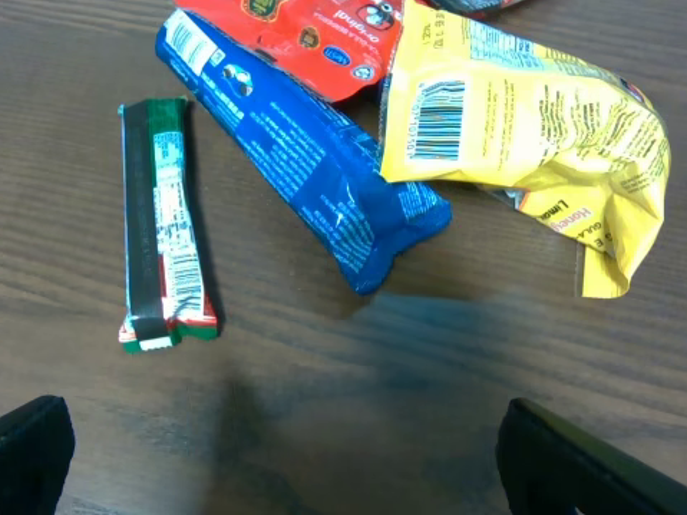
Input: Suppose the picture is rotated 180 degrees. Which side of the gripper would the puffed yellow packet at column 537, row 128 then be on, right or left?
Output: Left.
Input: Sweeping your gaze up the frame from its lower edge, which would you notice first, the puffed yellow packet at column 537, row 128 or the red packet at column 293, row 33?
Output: The puffed yellow packet.
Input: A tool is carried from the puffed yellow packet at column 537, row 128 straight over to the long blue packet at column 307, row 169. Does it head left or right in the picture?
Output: Left.
